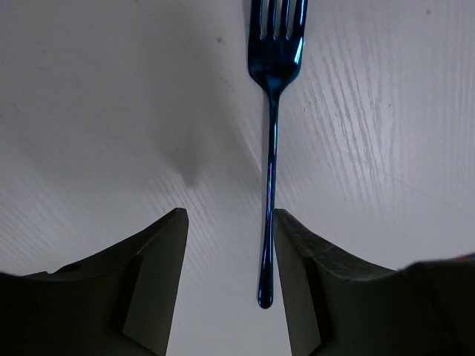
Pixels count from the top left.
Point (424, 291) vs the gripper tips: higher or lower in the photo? Lower.
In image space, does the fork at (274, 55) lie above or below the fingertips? Above.
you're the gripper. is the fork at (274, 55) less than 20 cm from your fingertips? Yes.
